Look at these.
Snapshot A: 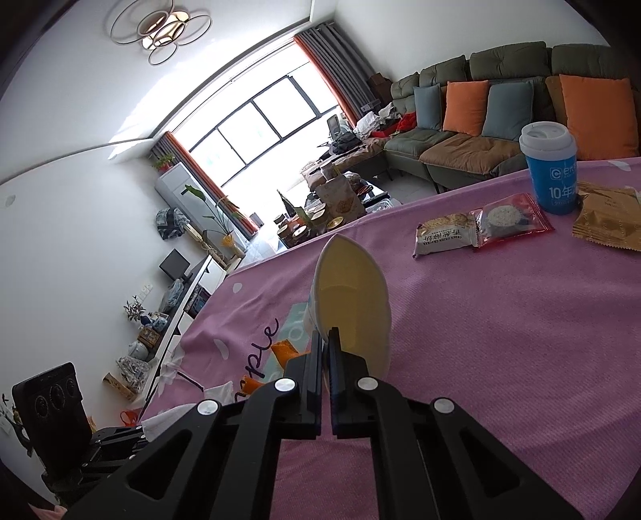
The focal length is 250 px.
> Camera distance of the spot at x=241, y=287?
Roughly 15.5 inches
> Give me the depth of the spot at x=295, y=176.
Roughly 163.0 inches
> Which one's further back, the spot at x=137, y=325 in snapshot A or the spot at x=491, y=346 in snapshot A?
The spot at x=137, y=325 in snapshot A
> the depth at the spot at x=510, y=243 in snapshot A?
Roughly 5.8 inches
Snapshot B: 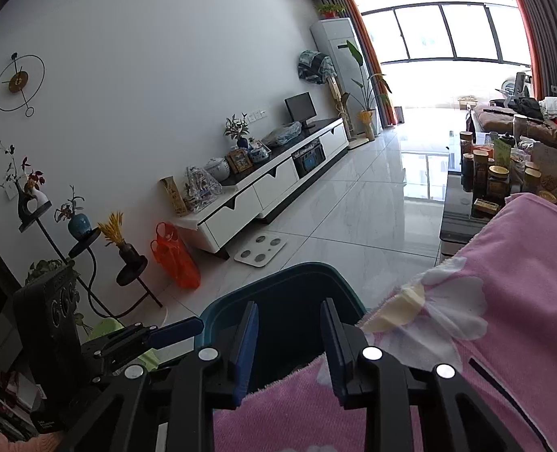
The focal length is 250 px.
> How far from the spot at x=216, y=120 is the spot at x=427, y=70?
Roughly 138.8 inches
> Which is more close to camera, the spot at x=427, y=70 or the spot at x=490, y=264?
The spot at x=490, y=264
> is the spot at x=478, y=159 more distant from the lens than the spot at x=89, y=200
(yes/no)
No
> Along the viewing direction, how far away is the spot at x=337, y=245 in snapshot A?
Roughly 5.3 inches
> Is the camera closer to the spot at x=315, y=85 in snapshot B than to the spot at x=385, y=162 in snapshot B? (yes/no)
No
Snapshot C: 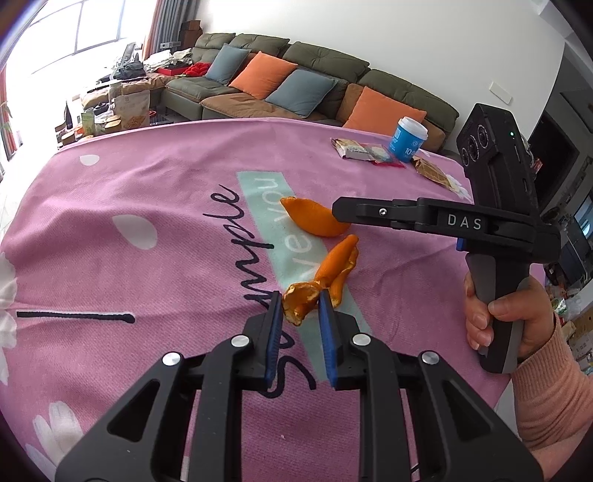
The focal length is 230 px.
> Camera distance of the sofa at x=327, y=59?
Roughly 45.5 inches
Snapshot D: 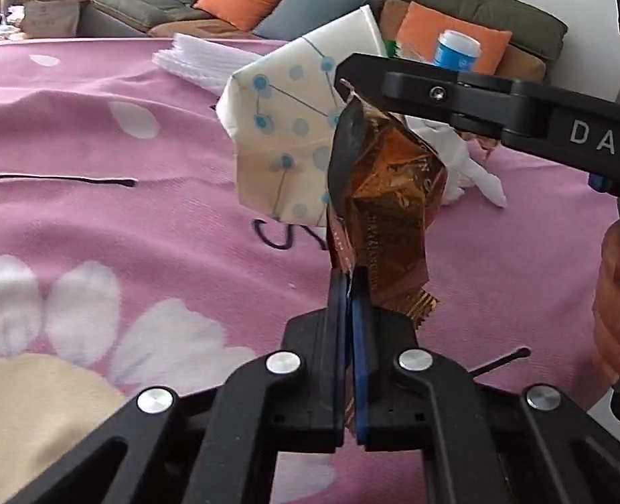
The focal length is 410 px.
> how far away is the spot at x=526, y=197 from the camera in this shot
Roughly 11.5 inches
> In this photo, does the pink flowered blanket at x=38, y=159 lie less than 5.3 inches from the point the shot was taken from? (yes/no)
No
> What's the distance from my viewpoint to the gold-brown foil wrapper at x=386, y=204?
Roughly 4.2 inches
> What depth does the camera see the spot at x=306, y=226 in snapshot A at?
Roughly 42.3 inches
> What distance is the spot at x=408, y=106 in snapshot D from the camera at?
Roughly 4.4 inches
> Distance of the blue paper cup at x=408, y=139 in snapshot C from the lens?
Roughly 12.6 inches
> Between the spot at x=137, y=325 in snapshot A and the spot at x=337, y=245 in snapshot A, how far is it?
Roughly 90.1 inches
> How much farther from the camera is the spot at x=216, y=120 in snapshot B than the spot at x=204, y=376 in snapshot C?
63.5 inches
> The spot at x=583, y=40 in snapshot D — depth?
Roughly 44.5 inches
